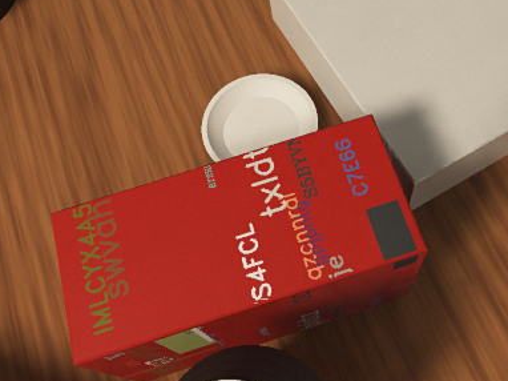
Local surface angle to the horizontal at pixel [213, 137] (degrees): 42°
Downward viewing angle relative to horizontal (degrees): 68°
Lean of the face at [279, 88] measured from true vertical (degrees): 47°
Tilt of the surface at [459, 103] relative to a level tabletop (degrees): 0°
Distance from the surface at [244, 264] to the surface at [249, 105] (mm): 124 mm
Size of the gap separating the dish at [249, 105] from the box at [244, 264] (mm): 16 mm
